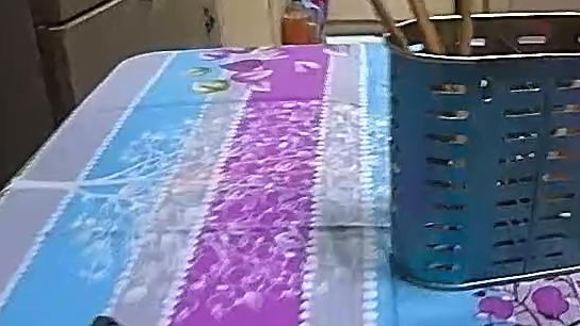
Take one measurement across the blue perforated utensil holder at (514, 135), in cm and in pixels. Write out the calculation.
Real span ≈ 15.9 cm
Edges: (520, 14), (523, 278)
Apparent span = √((523 − 520)² + (278 − 14)²) = 264 px
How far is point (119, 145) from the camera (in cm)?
56.2
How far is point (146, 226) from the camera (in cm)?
44.2
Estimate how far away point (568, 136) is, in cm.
33.8
